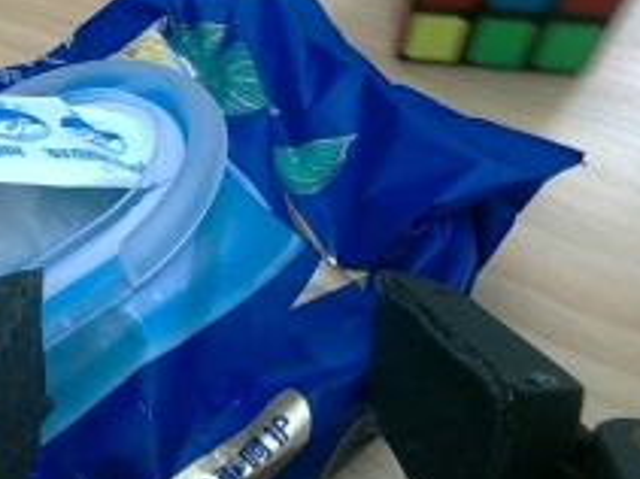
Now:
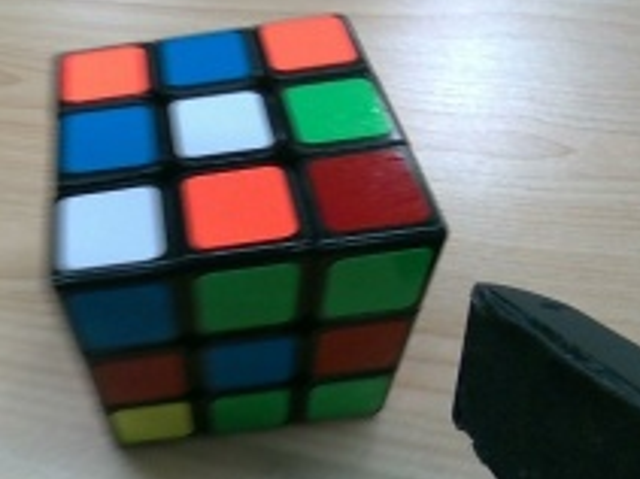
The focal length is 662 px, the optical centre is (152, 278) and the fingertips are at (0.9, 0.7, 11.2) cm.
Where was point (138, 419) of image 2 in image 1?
[428, 29]
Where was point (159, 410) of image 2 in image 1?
[446, 23]
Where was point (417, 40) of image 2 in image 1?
out of view
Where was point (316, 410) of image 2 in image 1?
[542, 56]
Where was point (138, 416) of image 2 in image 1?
[430, 25]
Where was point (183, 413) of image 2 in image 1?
[458, 33]
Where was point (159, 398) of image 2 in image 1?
[453, 8]
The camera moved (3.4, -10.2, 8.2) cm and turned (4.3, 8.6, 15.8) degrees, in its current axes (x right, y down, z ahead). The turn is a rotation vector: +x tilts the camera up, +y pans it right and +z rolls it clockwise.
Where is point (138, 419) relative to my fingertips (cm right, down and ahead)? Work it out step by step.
Match in image 1: (428, 29)
Lens distortion: small
Without the rotation = (428, 29) rotated by (-4.3, -8.6, -15.8) degrees = (248, 45)
Shift in y = 45 - 419 = -374 px
Pixels from centre = 45 - 278 = -233 px
Depth = (focal length · move down - pixels from centre · move ahead) / shift = (662 · (-10.2) - (-233) · 8.2) / (-374) = (-6752.4 - (-1910.6)) / (-374) = -4841.8 / (-374) = 12.9 cm
Right of the camera = (x - centre x) · depth / focal length = (138 - 152) · 12.9 / 662 = -0.3 cm
Down from the camera = (y - centre y) · depth / focal length = (419 - 278) · 12.9 / 662 = 2.7 cm
Offset = (right, down, depth) - fingertips = (-0.3, 2.7, 12.9) - (0.9, 0.7, 11.2) = (-1.2, 2.0, 1.7) cm
Between the fingers? no
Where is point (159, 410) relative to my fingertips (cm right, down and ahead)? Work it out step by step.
Match in image 1: (446, 23)
Lens distortion: small
Without the rotation = (446, 23) rotated by (-4.3, -8.6, -15.8) degrees = (262, 36)
Shift in y = 36 - 410 = -374 px
Pixels from centre = 36 - 278 = -242 px
Depth = (focal length · move down - pixels from centre · move ahead) / shift = (662 · (-10.2) - (-242) · 8.2) / (-374) = (-6752.4 - (-1984.4)) / (-374) = -4768 / (-374) = 12.7 cm
Right of the camera = (x - centre x) · depth / focal length = (159 - 152) · 12.7 / 662 = 0.1 cm
Down from the camera = (y - centre y) · depth / focal length = (410 - 278) · 12.7 / 662 = 2.5 cm
Offset = (right, down, depth) - fingertips = (0.1, 2.5, 12.7) - (0.9, 0.7, 11.2) = (-0.8, 1.8, 1.5) cm
Between the fingers? no
